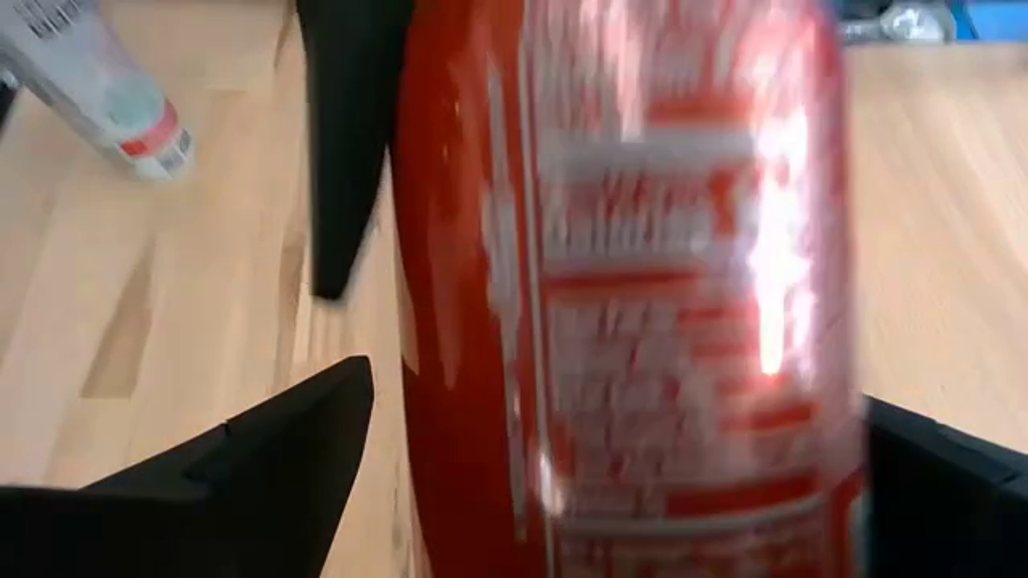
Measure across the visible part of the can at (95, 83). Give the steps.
Actual size ≈ 5.3 cm
Endpoints: (58, 112), (131, 56)
Size in the image = √((131 - 58)² + (112 - 56)²) = 92 px
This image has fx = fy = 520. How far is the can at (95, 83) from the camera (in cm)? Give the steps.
Depth = focal length × actual size / size in the image = 520 × 5.3 / 92 = 30.0 cm
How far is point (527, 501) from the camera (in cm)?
6.3
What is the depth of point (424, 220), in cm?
6.3
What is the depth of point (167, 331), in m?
0.342
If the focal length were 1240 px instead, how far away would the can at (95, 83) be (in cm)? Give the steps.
Depth = focal length × actual size / size in the image = 1240 × 5.3 / 92 = 71.4 cm
